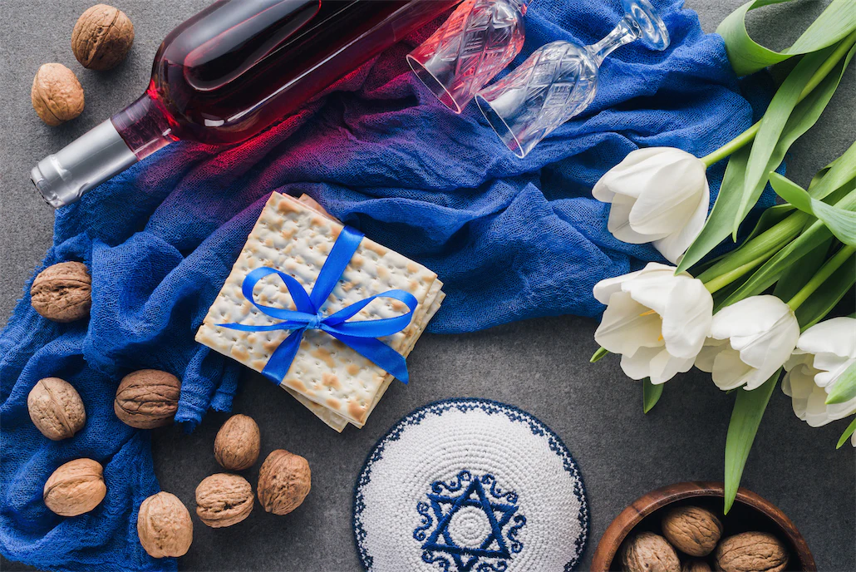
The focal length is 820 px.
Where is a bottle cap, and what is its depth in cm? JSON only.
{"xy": [82, 165], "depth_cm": 49.7}
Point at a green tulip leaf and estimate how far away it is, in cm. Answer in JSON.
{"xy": [744, 434], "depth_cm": 49.8}
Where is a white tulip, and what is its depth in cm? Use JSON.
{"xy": [654, 320], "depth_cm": 48.0}
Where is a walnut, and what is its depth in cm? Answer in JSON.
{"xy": [283, 481], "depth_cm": 54.3}
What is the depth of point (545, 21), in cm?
55.6
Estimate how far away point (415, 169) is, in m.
0.555
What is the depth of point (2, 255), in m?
0.583
